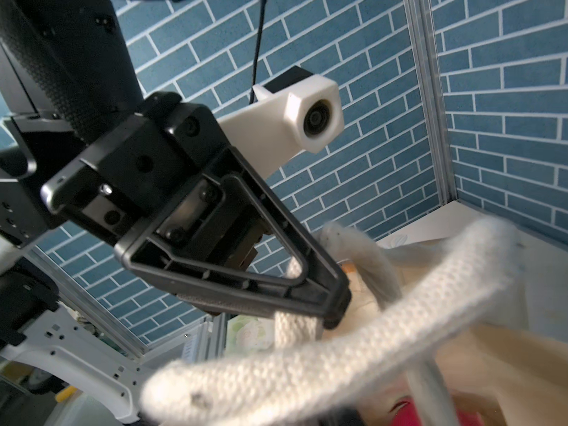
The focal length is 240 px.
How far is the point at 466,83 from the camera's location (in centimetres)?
50.4

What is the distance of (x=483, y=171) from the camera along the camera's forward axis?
0.557m

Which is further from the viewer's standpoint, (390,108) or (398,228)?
(398,228)

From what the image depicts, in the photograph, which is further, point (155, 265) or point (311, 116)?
point (311, 116)

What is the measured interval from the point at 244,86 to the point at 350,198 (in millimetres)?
379

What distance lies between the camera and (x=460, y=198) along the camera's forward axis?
669 mm

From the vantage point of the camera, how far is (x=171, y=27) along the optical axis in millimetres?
481

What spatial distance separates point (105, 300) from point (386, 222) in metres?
0.832

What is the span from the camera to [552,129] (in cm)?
38.9

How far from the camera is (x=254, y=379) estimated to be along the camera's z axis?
0.059 meters

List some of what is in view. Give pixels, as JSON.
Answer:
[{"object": "white strap handle", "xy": [298, 328]}]

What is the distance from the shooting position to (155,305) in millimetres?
695

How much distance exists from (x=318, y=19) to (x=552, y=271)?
625mm

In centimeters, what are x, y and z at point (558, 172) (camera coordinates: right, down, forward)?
(47.5, -6.6, 40.7)

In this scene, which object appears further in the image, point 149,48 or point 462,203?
point 462,203

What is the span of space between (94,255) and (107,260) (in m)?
0.030

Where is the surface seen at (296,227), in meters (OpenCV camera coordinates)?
(0.005, 0.005, 0.085)

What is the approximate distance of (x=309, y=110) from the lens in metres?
0.134
